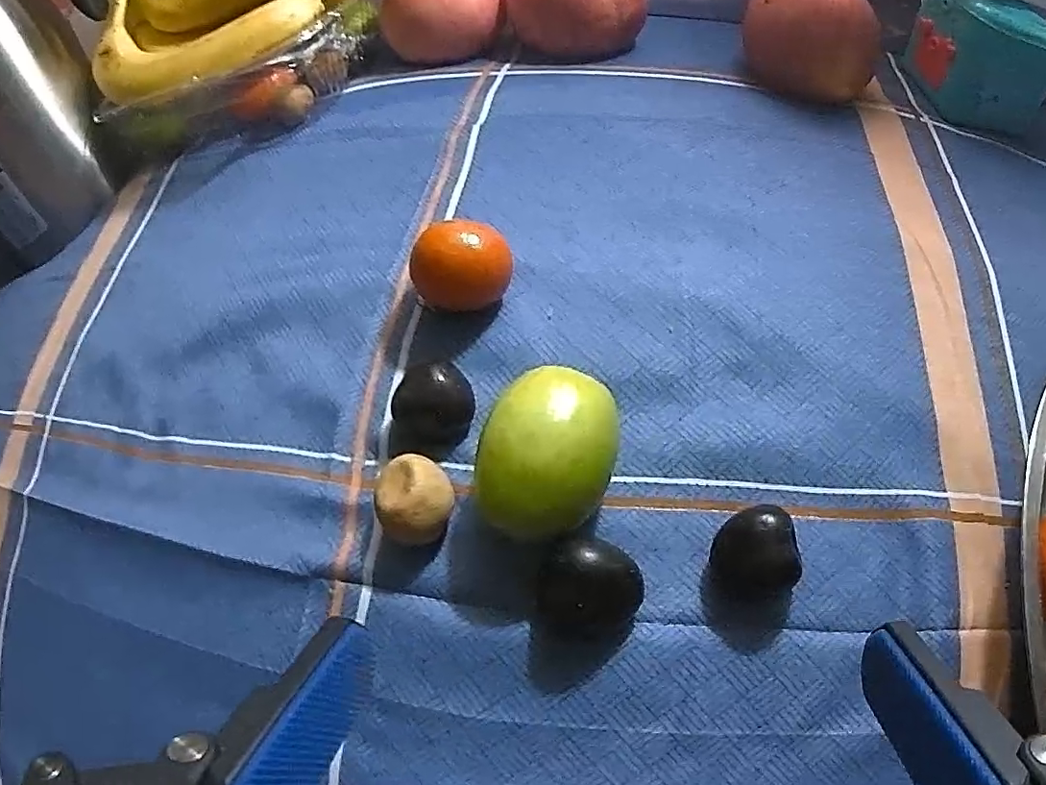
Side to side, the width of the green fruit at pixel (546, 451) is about 37 millimeters.
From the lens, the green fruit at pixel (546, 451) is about 153 millimeters away.
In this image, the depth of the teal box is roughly 222 millimeters.
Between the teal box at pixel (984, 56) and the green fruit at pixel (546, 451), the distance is 318 millimeters.
